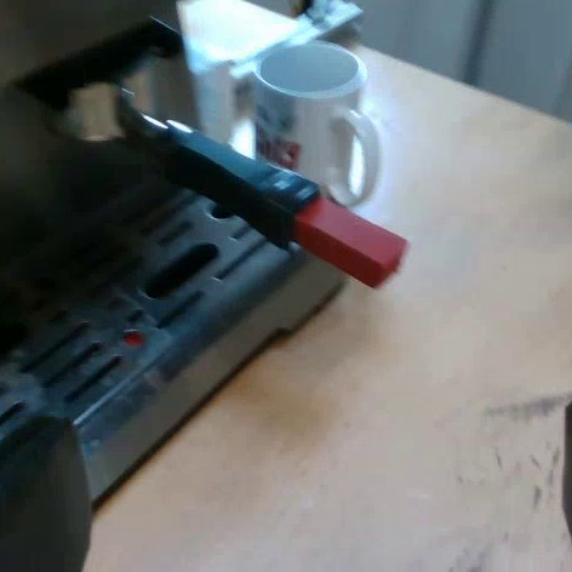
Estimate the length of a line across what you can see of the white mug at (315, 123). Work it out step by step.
True size ≈ 8.6 cm
Endpoints: (256, 126), (371, 122)
Apparent size = √((371 - 256)² + (126 - 122)²) = 115 px
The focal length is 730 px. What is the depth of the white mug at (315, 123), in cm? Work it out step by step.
Distance = focal length · true size / apparent size = 730 · 8.6 / 115 = 54.6 cm
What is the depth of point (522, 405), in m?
0.438
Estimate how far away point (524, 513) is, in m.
0.388
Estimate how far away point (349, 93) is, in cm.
51.2
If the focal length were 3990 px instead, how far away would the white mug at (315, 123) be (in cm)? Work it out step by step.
Distance = focal length · true size / apparent size = 3990 · 8.6 / 115 = 298.4 cm
